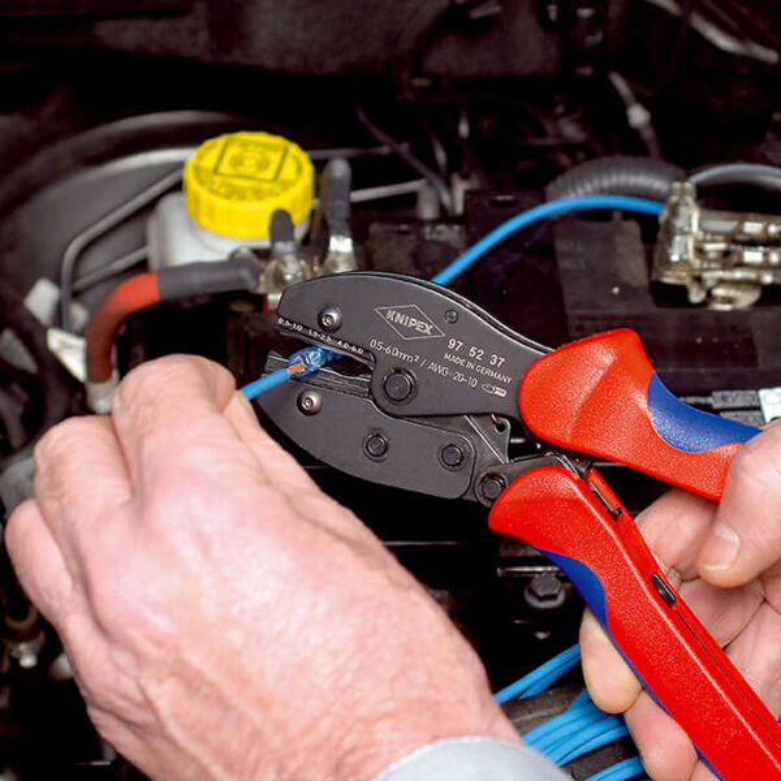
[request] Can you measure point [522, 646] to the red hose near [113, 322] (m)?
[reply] Somewhere around 0.226 m.
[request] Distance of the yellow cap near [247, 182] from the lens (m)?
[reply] 0.727 m from the camera.
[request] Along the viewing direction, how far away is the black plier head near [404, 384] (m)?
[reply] 0.573 m from the camera.
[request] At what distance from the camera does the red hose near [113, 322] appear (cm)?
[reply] About 67.9 cm.
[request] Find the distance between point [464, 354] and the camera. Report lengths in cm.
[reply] About 57.1 cm.
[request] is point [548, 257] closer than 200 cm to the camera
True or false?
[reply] True
